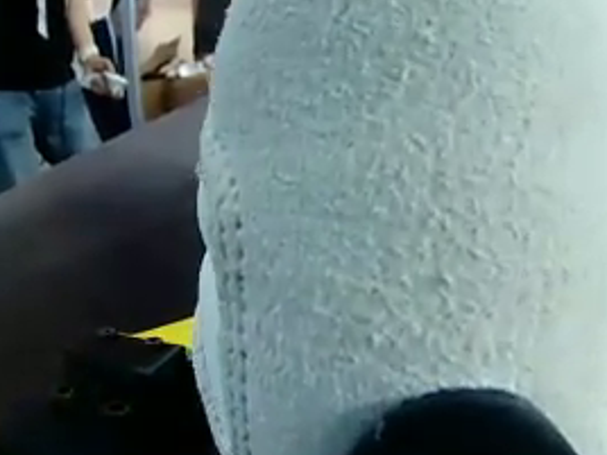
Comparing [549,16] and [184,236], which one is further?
[184,236]

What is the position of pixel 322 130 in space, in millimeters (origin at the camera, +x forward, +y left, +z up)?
(52, -2, 11)

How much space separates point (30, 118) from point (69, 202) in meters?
0.90

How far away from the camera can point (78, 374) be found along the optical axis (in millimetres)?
81

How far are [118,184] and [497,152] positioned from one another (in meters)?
0.36

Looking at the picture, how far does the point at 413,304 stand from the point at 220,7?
86.99 inches

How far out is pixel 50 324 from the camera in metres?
0.19

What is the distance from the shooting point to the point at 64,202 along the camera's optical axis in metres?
0.33

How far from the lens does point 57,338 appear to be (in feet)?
0.59

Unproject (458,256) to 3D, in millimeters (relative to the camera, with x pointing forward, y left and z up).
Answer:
(49, -16, -3)

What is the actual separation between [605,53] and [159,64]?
2.36 metres

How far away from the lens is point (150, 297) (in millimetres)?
211

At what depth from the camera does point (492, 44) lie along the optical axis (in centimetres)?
4.6

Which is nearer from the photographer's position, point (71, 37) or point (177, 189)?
point (177, 189)

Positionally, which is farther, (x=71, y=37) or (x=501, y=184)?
(x=71, y=37)

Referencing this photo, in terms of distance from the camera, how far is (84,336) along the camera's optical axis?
0.601 ft

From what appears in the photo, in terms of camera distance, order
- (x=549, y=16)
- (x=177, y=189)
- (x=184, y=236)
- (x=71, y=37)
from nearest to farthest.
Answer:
(x=549, y=16) → (x=184, y=236) → (x=177, y=189) → (x=71, y=37)

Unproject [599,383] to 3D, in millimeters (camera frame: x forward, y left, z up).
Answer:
(49, -35, -21)

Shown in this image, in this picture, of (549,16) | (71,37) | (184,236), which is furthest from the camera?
(71,37)

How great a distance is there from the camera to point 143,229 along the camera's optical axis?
0.28 metres

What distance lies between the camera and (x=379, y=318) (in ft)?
0.17

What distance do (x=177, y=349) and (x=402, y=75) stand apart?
0.07 meters
